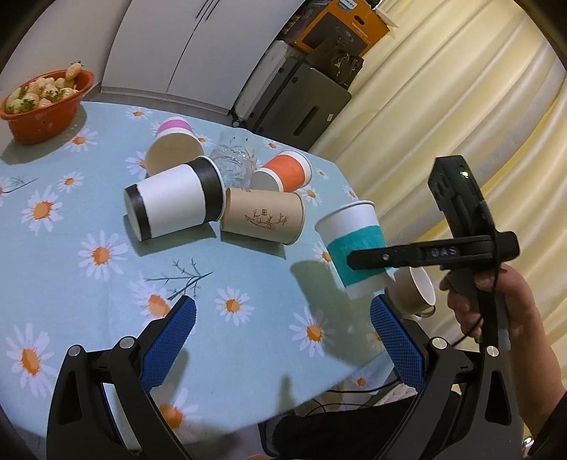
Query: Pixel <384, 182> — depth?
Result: 96.9 cm.
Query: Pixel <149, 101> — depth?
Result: 104.5 cm.
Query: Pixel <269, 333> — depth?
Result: 21.2 cm.
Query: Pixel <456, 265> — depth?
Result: 14.9 cm.
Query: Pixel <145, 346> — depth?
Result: 6.5 cm.
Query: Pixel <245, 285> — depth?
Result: 23.2 cm.
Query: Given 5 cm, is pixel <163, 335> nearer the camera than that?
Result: No.
